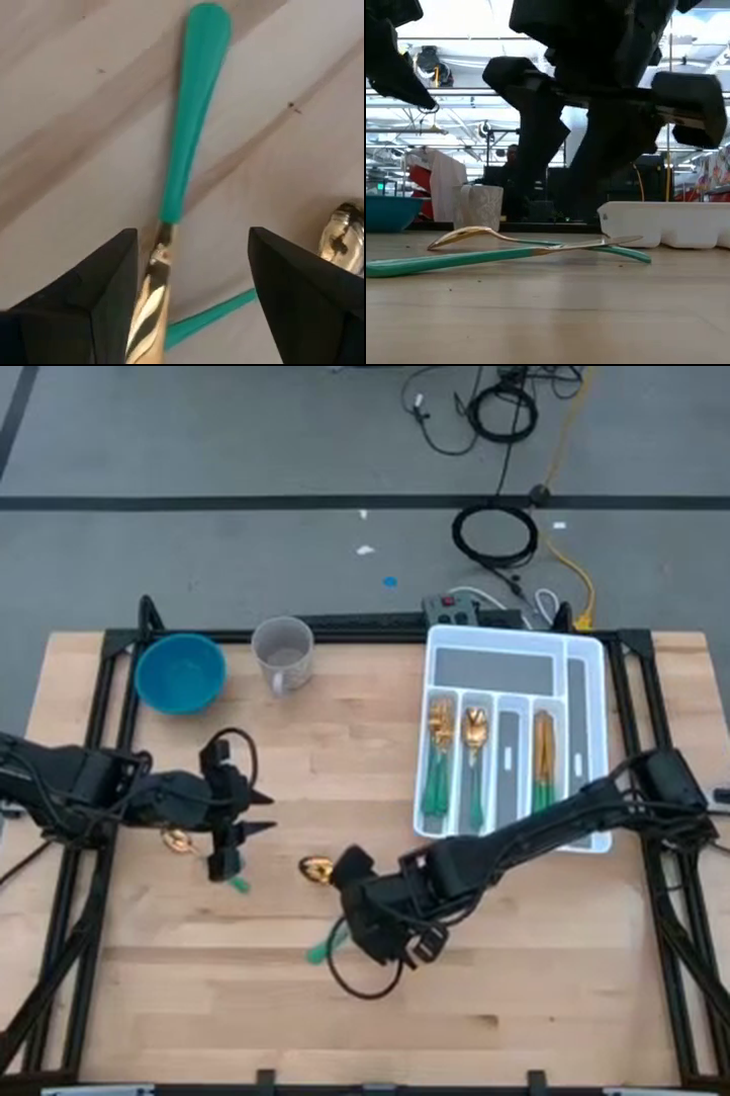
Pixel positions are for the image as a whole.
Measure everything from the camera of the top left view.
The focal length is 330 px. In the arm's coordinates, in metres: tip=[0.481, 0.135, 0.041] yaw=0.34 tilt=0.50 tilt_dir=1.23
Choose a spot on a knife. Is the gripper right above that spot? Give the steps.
Knife: pixel (188, 101)
Where the gripper would land: (157, 228)
Error right in the picture ≈ 0.013 m
Error up in the picture ≈ 0.055 m
Picture right, in the arm's axes = (cos(yaw), sin(yaw)) = (cos(0.34), sin(0.34)) = (0.943, 0.333)
Picture up, in the arm's axes = (-sin(yaw), cos(yaw)) = (-0.333, 0.943)
Move = error right * picture right + error up * picture up = 0.013 * (0.943, 0.333) + 0.055 * (-0.333, 0.943) = (-0.006, 0.056) m
Target = tip + move = (0.481, 0.135) + (-0.006, 0.056) = (0.475, 0.191) m
Length of the move = sqrt((-0.006)^2 + 0.056^2) = 0.056 m
Lined up (within 0.02 m)? 0.056 >= 0.02, so no
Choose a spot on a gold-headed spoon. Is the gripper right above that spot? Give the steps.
Gold-headed spoon: pixel (346, 238)
Where the gripper would land: (157, 228)
Error right in the picture ≈ 0.105 m
Error up in the picture ≈ -0.008 m
Picture right, in the arm's axes = (cos(yaw), sin(yaw)) = (cos(0.34), sin(0.34)) = (0.943, 0.333)
Picture up, in the arm's axes = (-sin(yaw), cos(yaw)) = (-0.333, 0.943)
Move = error right * picture right + error up * picture up = 0.105 * (0.943, 0.333) + (-0.008) * (-0.333, 0.943) = (0.102, 0.027) m
Target = tip + move = (0.481, 0.135) + (0.102, 0.027) = (0.583, 0.162) m
Length of the move = sqrt(0.102^2 + 0.027^2) = 0.106 m
Lined up (within 0.02 m)? 0.106 >= 0.02, so no
